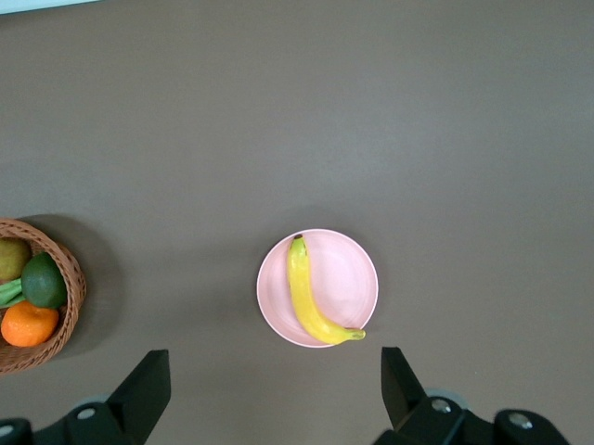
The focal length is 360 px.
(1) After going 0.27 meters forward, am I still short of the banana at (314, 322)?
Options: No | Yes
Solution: Yes
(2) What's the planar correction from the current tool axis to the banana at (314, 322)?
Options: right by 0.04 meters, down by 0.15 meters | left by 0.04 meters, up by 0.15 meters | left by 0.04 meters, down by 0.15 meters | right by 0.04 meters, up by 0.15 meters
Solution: right by 0.04 meters, down by 0.15 meters
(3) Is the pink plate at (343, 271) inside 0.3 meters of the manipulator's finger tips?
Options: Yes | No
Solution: No
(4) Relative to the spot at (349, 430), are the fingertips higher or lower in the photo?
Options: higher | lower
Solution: higher
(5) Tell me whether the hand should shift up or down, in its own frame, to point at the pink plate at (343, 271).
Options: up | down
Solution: down
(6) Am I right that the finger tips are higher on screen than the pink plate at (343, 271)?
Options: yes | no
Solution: no
